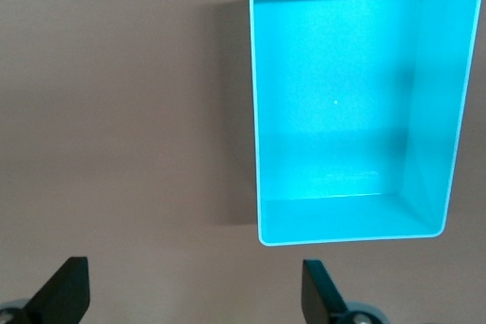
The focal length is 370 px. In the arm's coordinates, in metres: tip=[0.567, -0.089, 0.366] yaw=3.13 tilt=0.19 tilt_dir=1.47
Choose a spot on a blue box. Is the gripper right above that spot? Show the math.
Blue box: pixel (351, 105)
Where the gripper would land: (216, 100)
Offset right in the image ≈ 0.188 m
Offset up in the image ≈ -0.010 m
Image right, in the arm's axes = (cos(yaw), sin(yaw)) = (cos(3.13), sin(3.13)) = (-1.000, 0.012)
Image up, in the arm's axes = (-sin(yaw), cos(yaw)) = (-0.012, -1.000)
Move = offset right · image right + offset up · image up = 0.188 · (-1.000, 0.012) + (-0.010) · (-0.012, -1.000) = (-0.188, 0.012) m
Goal = tip + move = (0.567, -0.089) + (-0.188, 0.012) = (0.379, -0.077) m
Distance to move = √((-0.188)² + 0.012²) = 0.188 m
Lined up (within 0.02 m)? 0.188 ≥ 0.02, so no
